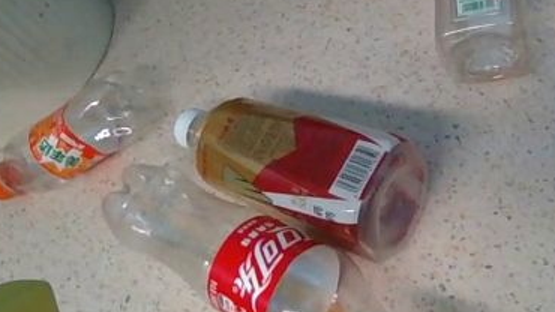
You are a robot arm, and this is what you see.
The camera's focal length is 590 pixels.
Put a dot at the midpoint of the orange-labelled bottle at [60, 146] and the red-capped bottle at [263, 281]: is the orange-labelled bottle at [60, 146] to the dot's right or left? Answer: left
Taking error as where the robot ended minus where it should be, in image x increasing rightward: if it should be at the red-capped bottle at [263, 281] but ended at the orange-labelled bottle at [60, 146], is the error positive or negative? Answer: negative
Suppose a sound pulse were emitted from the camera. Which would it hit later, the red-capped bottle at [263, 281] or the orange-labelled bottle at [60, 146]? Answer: the orange-labelled bottle
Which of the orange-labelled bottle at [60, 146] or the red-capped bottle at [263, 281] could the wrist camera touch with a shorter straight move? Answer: the red-capped bottle
